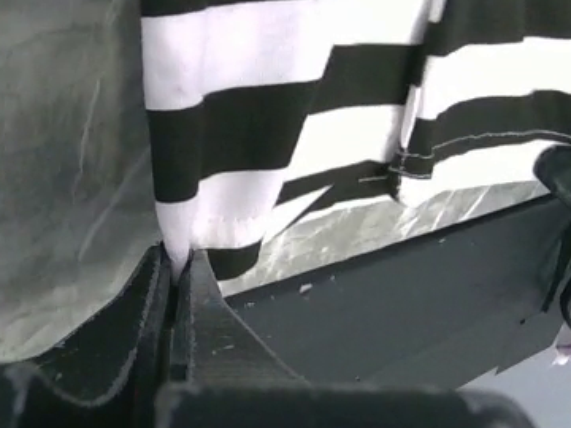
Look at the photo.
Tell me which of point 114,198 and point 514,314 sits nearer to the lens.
point 114,198

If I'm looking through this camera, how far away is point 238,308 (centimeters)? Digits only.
21.3

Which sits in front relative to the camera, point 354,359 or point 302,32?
point 302,32

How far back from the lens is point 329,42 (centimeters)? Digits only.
15.4

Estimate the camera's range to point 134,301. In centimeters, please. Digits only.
10.4

